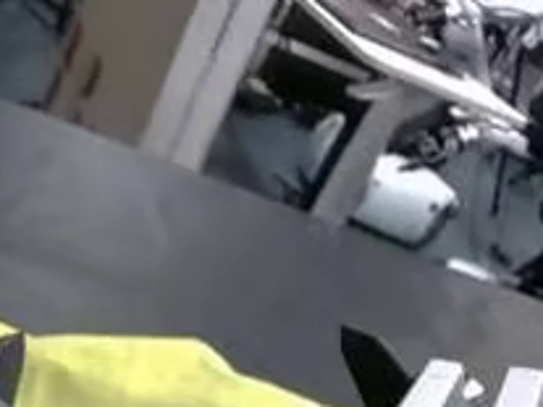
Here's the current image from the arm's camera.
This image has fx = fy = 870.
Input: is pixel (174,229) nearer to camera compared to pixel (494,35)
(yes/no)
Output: Yes.
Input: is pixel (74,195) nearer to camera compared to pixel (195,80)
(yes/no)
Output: Yes.
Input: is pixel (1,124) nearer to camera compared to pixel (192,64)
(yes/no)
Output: Yes.
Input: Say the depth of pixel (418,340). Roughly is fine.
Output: ~623 millimetres.
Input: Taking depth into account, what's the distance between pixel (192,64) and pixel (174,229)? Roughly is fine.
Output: ~753 millimetres.
